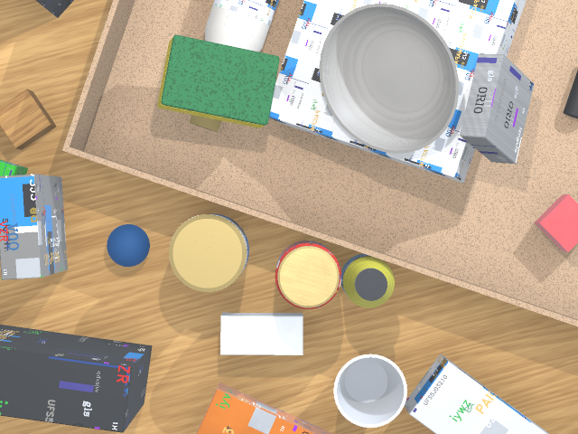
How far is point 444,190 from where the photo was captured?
1.74 meters

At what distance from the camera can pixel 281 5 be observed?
1738mm

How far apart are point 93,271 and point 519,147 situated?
0.45 meters

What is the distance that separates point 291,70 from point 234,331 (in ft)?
0.86

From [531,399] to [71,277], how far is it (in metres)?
0.48

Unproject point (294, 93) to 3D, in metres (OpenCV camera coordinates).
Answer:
(0.006, -0.120, 1.679)

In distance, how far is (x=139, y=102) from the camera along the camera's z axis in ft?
5.71

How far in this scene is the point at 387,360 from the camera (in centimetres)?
165.1

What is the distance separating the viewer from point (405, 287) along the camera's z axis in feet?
5.72

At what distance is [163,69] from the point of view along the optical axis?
1739mm

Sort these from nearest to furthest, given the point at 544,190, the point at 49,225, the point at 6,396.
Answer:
the point at 6,396 < the point at 49,225 < the point at 544,190

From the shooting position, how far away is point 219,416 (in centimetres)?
167.5

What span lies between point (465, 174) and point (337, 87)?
153 millimetres

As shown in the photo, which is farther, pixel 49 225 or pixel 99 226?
pixel 99 226

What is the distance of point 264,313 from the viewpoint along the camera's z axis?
1.74m

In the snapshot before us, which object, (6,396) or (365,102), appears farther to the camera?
(365,102)

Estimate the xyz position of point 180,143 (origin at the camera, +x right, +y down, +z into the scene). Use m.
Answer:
(-0.110, -0.074, 1.739)
